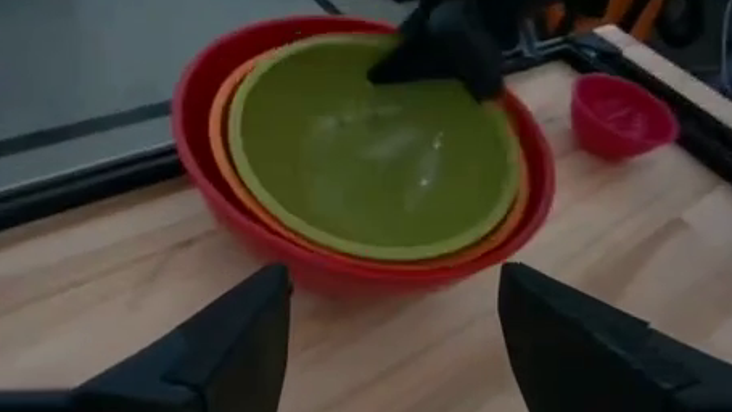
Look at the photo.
(1) Check if the spot at pixel (694, 50) is closer to camera than the spot at pixel (494, 92). Write 1 for yes and 0 for no.
Solution: 0
(2) Check if the orange bowl @ (221, 131) is closer to camera than the spot at pixel (671, 18). Write 1 for yes and 0 for no.
Solution: 1
(3) Check if the spot at pixel (346, 314) is closer to camera than the spot at pixel (707, 210). Write 1 for yes and 0 for no.
Solution: 1
(4) What is the depth value of the spot at pixel (518, 409)? Tell me briefly.
Solution: Depth: 354mm.
(5) Measure the spot at pixel (671, 18) to the orange bowl @ (221, 131), straight line. Tell me briefly.
Solution: That's roughly 2585mm.
(6) dist the spot at pixel (346, 314) to the spot at pixel (707, 210)? Tell me briefly.
Solution: About 417mm apart.
(7) Is the spot at pixel (50, 303) less than 100mm from the camera? Write 1 for yes and 0 for no.
Solution: 0
